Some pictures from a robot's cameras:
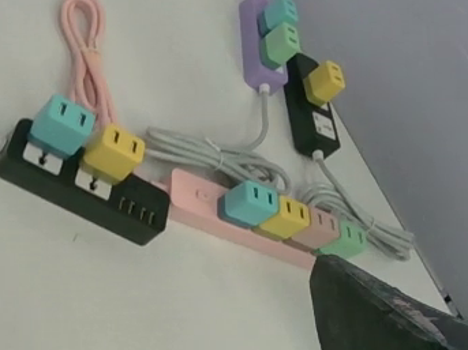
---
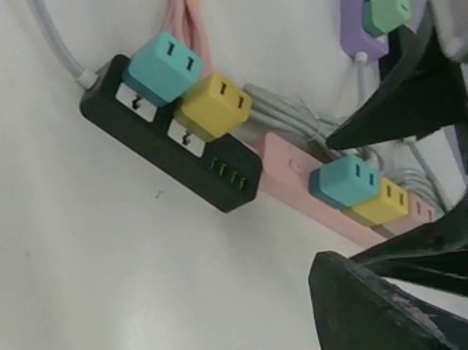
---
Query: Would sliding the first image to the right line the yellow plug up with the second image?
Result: yes
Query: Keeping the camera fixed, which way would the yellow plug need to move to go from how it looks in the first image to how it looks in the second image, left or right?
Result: right
